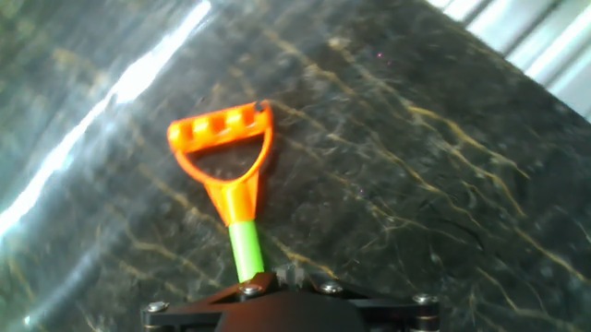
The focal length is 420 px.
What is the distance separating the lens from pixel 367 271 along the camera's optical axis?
12.64 inches

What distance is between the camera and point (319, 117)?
12.98 inches

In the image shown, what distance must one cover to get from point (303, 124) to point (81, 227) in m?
0.198

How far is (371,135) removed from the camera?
32.6 centimetres

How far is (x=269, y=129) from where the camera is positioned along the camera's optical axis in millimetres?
327

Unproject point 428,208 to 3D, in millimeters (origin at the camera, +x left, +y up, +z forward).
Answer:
(-99, -36, 320)

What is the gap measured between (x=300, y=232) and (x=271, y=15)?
0.578 ft

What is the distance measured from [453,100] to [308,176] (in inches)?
4.97

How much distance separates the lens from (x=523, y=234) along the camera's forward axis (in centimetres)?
31.4

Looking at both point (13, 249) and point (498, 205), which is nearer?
point (498, 205)

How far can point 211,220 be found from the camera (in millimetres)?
332

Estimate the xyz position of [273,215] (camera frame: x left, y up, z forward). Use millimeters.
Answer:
(19, -42, 329)

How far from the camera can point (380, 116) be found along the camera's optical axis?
0.326 m

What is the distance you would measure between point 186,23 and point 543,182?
30.5cm

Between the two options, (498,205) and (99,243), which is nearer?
(498,205)

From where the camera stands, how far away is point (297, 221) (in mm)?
327

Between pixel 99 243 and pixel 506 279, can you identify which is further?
pixel 99 243

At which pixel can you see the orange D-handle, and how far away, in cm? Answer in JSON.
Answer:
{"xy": [224, 151], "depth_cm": 33.4}
